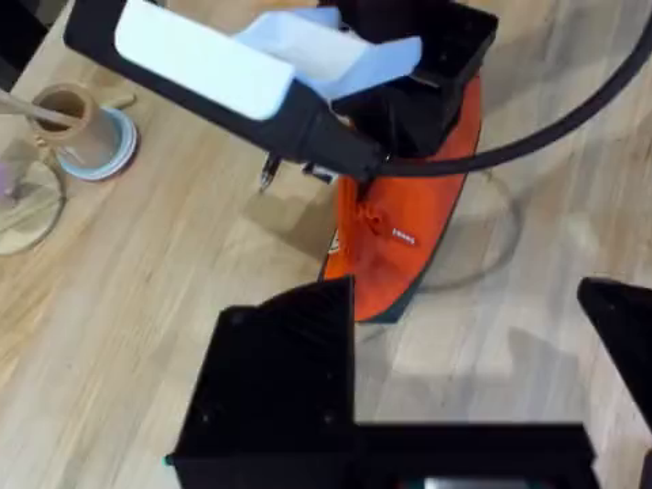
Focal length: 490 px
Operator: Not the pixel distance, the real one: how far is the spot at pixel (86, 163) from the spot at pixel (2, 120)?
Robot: Best guess: 0.149 m.
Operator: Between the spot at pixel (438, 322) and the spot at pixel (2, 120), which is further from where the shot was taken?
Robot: It's the spot at pixel (2, 120).
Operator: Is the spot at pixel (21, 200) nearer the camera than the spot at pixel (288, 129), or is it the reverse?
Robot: Closer: the spot at pixel (288, 129)
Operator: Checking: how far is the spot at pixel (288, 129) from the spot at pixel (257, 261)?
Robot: Roughly 0.270 m.
